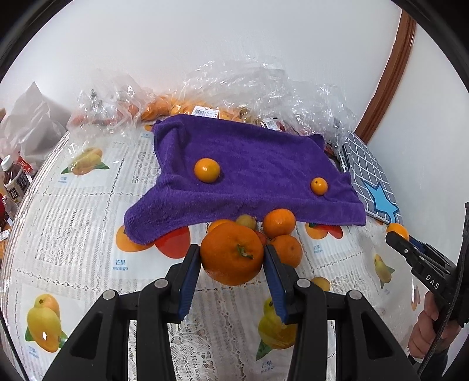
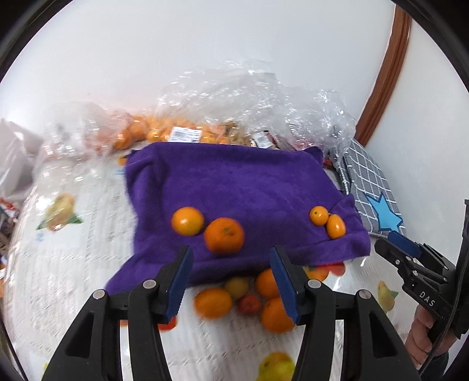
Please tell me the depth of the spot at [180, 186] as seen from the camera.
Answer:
I'd say 25.9 centimetres.
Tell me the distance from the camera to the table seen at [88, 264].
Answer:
It's roughly 14.9 centimetres from the lens.
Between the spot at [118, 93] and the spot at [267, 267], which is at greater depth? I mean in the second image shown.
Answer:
It's the spot at [118, 93].
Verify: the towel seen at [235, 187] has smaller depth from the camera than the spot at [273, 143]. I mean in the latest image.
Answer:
yep
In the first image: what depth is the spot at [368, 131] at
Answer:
Its depth is about 54.8 centimetres.
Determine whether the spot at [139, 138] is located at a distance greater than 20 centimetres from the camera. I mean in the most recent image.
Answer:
yep
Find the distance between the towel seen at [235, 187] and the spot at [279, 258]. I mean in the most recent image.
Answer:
Around 19.2 centimetres, point to point.
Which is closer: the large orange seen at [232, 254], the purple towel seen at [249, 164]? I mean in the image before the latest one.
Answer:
That's the large orange.
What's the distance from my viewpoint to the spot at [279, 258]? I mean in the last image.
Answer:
About 10.1 centimetres from the camera.
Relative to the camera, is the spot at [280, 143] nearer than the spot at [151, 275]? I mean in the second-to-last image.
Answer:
nope
